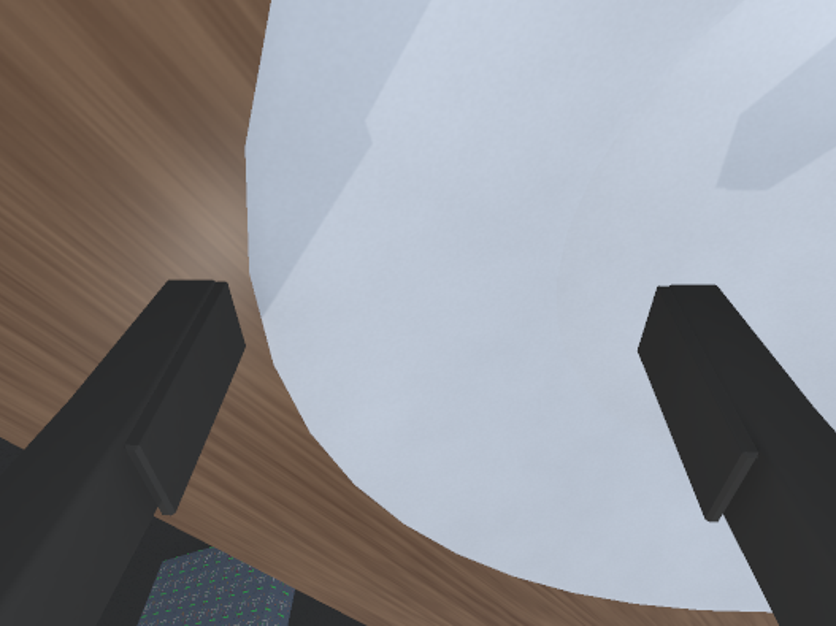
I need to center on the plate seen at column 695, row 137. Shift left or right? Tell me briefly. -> Right, no doubt.
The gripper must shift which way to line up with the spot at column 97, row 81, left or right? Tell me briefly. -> Left, as far as I can tell.
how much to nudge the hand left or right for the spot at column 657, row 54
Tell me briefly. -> It's 3.1 cm right.
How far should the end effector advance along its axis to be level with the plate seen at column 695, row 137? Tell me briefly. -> Around 2.0 cm forward.
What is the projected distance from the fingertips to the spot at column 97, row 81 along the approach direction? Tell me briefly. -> The spot at column 97, row 81 is 2.4 cm ahead.
